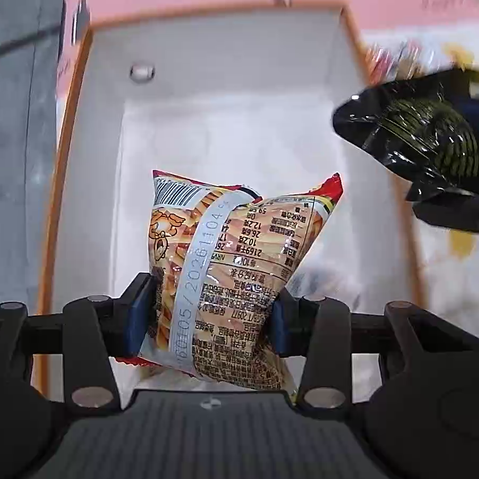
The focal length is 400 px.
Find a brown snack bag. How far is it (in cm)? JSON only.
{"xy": [224, 246], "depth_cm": 11.3}
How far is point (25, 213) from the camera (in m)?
0.770
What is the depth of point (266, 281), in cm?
10.8
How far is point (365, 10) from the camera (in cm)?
40.1
